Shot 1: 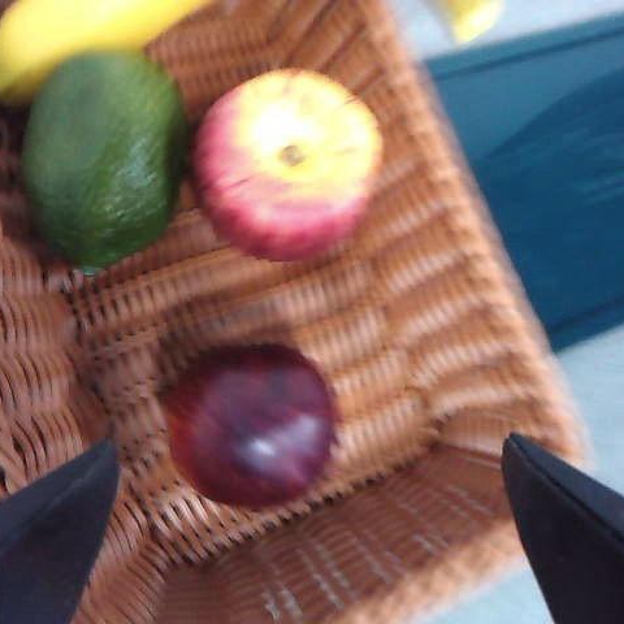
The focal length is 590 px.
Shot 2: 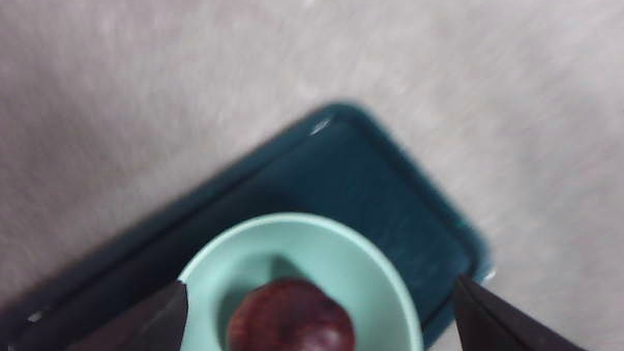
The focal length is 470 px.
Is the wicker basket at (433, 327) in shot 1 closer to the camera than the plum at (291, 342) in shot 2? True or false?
False.

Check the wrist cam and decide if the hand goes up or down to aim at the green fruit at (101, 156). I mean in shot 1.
up

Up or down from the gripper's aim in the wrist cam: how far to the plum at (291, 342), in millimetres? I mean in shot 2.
76 down

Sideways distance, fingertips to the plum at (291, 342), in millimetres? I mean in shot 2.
15 to the left

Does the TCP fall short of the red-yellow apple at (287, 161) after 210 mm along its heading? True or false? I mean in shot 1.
False.

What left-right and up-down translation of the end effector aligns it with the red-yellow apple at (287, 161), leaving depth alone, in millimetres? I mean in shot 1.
10 to the left, 48 up

